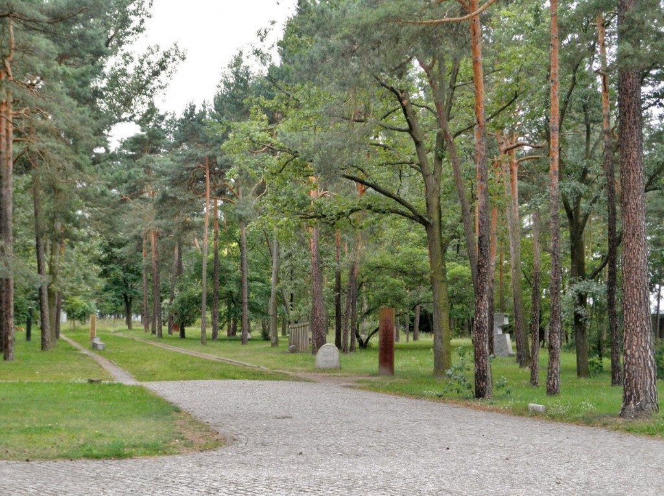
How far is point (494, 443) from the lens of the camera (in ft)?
32.3

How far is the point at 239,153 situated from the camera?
2098 centimetres

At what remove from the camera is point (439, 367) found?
68.0 feet

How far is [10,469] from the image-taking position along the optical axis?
765cm

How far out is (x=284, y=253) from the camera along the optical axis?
136ft

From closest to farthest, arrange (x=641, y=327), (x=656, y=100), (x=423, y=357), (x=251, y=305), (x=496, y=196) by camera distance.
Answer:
1. (x=641, y=327)
2. (x=656, y=100)
3. (x=496, y=196)
4. (x=423, y=357)
5. (x=251, y=305)

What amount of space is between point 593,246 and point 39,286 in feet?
102

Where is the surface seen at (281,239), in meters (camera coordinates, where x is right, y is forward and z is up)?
(-1.52, 22.47, 0.25)

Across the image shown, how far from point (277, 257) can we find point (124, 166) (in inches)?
464

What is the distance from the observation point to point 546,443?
9945 millimetres

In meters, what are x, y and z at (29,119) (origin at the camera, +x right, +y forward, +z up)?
(-10.36, 25.77, 4.40)

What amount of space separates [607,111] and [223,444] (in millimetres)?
12835

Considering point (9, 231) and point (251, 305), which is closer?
point (9, 231)

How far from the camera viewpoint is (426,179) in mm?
20562

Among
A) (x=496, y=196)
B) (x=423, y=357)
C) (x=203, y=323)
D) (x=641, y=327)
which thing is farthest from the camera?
(x=203, y=323)

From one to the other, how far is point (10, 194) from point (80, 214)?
22.7ft

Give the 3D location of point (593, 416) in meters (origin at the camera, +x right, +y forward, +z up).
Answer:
(4.39, 12.63, -2.83)

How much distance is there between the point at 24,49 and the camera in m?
22.8

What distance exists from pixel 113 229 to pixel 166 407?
23.1 meters

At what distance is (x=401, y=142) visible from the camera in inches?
903

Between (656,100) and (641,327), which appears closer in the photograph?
(641,327)

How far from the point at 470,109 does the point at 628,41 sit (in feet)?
27.2

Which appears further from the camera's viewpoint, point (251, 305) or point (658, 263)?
point (251, 305)
